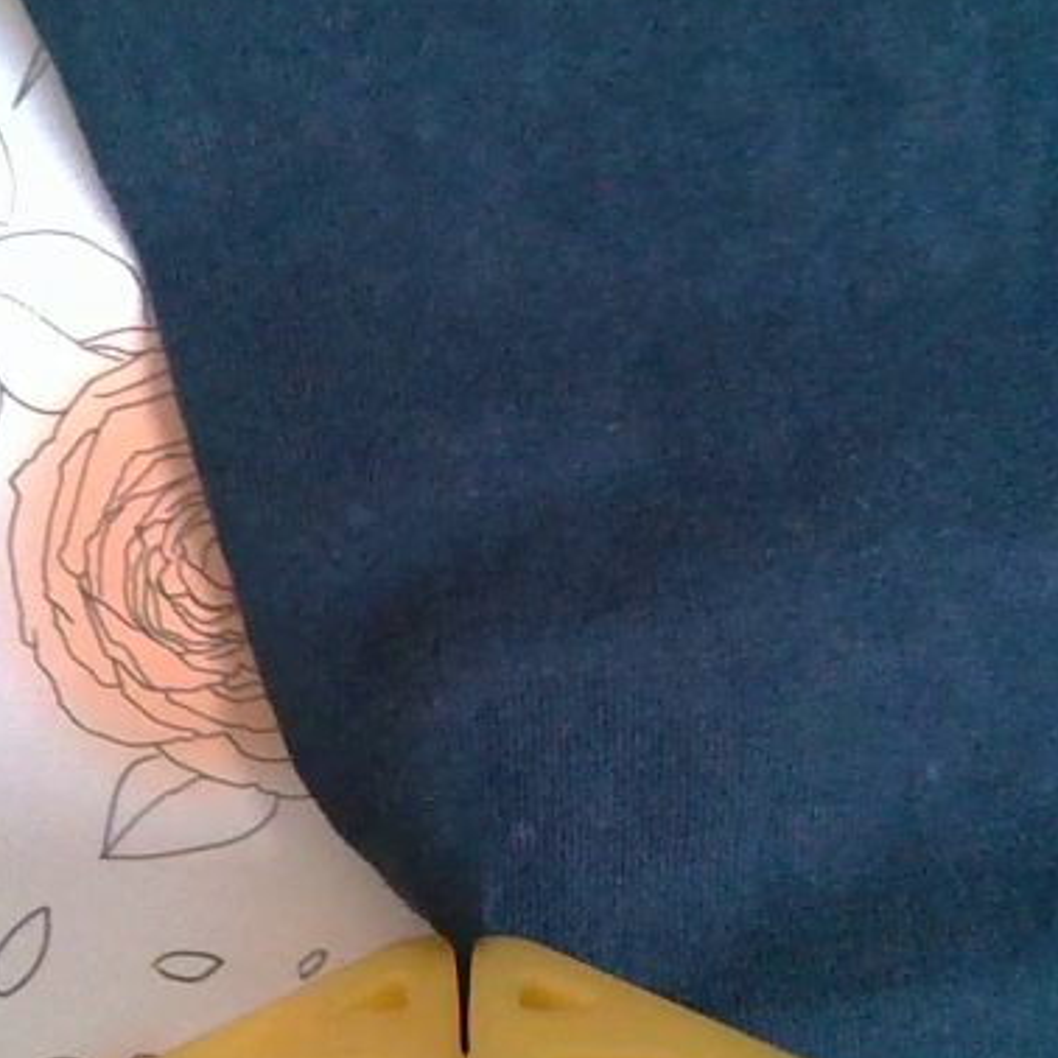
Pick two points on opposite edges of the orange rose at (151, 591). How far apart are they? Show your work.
Actual size ≈ 1.9 cm
Edges: (22, 633), (225, 568)
Size in pixels = √((225 - 22)² + (633 - 568)²) = 213 px
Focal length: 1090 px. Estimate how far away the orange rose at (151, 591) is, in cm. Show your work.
Distance = focal length · actual size / size in pixels = 1090 · 1.9 / 213 = 9.7 cm
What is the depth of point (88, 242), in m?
0.094
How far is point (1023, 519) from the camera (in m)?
0.096
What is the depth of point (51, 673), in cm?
9.5
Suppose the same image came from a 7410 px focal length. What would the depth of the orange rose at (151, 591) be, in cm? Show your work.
Distance = focal length · actual size / size in pixels = 7410 · 1.9 / 213 = 66.1 cm
